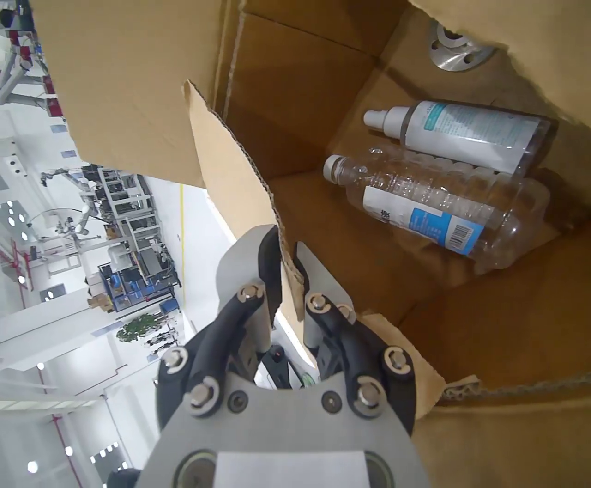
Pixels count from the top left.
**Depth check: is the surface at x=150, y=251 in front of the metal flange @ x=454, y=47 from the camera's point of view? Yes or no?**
No.

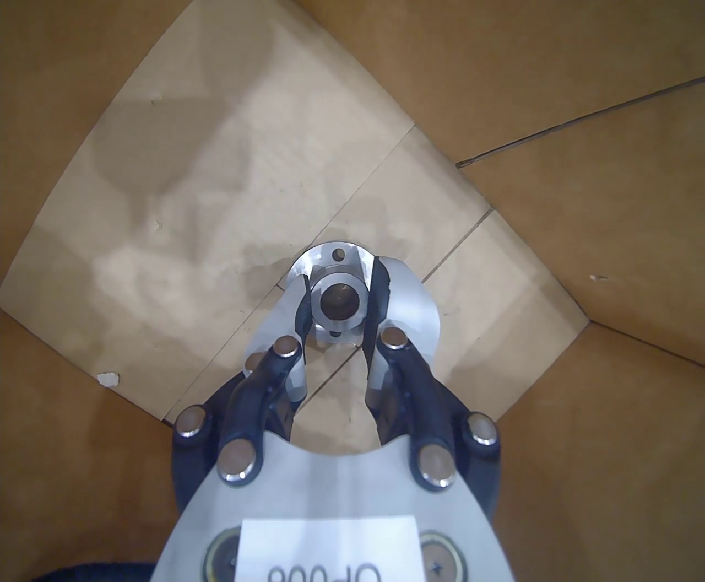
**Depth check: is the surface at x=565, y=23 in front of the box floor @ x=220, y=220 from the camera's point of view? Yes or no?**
Yes.

